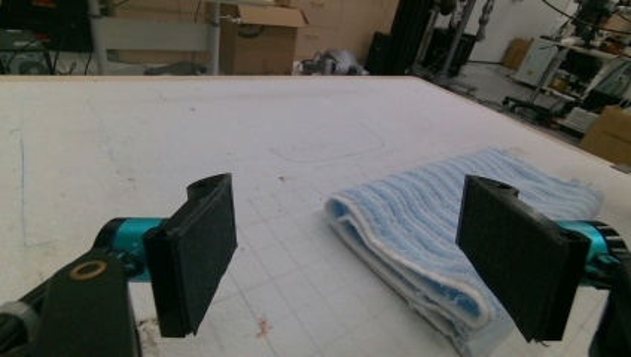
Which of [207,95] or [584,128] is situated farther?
[584,128]

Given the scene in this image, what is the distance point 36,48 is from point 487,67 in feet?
15.382

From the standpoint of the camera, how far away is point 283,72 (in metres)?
2.565

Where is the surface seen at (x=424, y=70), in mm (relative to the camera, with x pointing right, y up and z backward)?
(1156, 1145, -3414)

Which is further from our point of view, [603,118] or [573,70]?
[573,70]

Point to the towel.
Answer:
(453, 223)

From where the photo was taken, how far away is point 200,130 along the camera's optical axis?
1.059ft

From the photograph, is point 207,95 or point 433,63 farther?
point 433,63

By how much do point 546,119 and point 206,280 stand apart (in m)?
3.811

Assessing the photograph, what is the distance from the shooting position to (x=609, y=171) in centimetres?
46.1

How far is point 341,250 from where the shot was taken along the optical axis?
220 millimetres

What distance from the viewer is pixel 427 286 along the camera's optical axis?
180 millimetres

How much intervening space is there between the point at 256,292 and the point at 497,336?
0.460 feet

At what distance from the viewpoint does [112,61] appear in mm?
2251

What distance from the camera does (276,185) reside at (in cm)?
26.9

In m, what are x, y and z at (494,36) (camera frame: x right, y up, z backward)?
(2.340, 1.860, -4.191)

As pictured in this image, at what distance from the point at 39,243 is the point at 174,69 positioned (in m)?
2.336

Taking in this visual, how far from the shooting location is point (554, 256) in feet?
0.213
